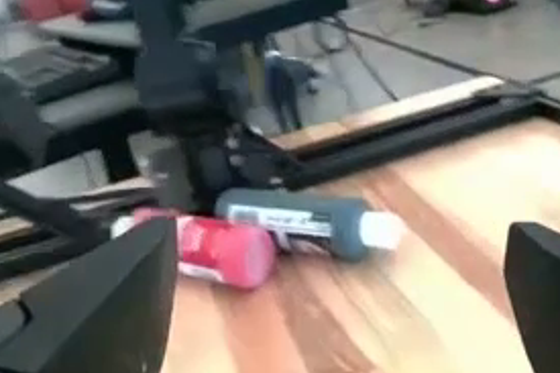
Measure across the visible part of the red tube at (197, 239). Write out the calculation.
Actual size ≈ 4.9 cm
Edges: (191, 277), (201, 216)
Apparent size = √((201 - 191)² + (277 - 216)²) = 62 px
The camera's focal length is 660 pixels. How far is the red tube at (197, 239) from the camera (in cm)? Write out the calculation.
Distance = focal length × actual size / apparent size = 660 × 4.9 / 62 = 52.2 cm
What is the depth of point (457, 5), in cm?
528.2
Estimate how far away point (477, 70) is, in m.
3.759
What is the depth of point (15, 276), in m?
0.637
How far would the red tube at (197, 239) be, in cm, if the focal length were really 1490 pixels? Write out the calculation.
Distance = focal length × actual size / apparent size = 1490 × 4.9 / 62 = 117.8 cm
